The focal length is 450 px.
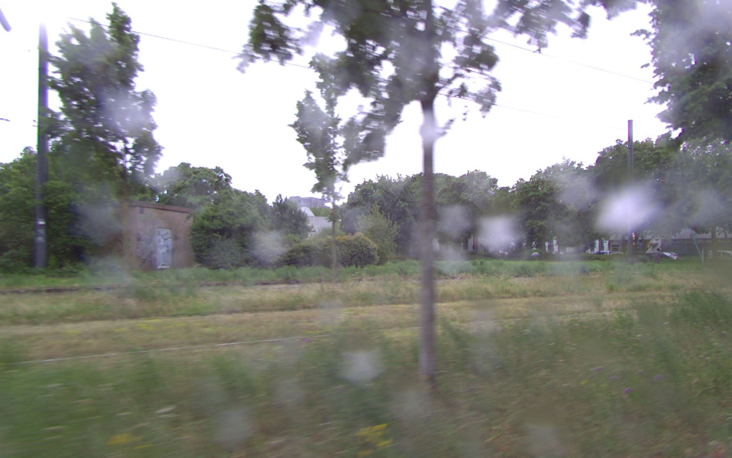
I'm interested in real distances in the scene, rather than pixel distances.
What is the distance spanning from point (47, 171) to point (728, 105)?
23746 mm

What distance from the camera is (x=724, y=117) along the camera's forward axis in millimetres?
6591

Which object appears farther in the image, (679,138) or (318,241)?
(318,241)

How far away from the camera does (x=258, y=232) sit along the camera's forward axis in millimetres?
24883

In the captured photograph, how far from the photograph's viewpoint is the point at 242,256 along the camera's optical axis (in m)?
23.7

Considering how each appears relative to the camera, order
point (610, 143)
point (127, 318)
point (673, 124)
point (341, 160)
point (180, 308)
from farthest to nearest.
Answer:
point (610, 143), point (341, 160), point (180, 308), point (127, 318), point (673, 124)

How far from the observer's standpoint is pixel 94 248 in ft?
69.8

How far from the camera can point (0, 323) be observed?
8445 millimetres

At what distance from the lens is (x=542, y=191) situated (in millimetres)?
45491

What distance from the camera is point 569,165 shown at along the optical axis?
47436 millimetres

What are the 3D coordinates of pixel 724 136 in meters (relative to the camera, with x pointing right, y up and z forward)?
(5.58, 1.39, 6.93)

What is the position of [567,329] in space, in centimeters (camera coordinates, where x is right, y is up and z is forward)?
(302, -146, 667)

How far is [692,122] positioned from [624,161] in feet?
140

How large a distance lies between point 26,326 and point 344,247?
61.6 feet

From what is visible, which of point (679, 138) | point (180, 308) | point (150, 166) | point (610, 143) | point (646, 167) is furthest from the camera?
point (610, 143)

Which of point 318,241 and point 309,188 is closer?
point 309,188

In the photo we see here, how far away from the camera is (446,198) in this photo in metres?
49.3

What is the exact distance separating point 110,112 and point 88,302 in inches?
172

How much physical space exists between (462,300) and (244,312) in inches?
226

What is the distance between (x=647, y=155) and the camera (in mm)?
44556

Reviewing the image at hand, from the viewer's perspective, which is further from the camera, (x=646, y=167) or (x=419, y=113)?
(x=646, y=167)

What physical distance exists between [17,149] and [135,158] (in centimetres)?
7270

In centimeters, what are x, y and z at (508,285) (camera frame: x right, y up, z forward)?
(481, -185, 1503)
